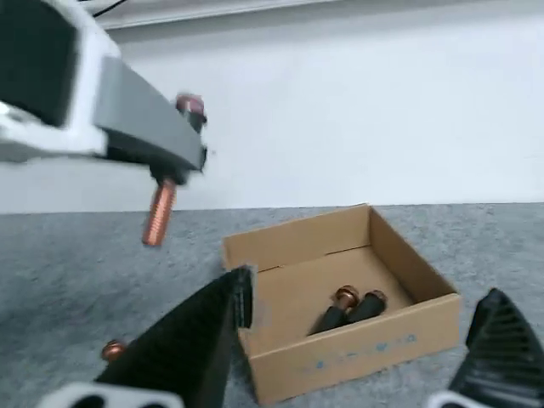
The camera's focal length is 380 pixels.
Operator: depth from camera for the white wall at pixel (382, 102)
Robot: Its depth is about 424 mm.
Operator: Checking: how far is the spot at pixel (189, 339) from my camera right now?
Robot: I'd estimate 89 mm.
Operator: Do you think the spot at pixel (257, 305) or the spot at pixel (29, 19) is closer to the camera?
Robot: That's the spot at pixel (29, 19).
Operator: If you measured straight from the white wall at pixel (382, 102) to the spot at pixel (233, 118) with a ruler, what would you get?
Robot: Around 177 mm, point to point.
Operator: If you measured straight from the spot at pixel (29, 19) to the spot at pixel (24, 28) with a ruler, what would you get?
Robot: Looks like 3 mm.
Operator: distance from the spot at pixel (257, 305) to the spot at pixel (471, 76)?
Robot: Close to 313 mm.
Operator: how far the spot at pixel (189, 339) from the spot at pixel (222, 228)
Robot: Around 392 mm, point to point.
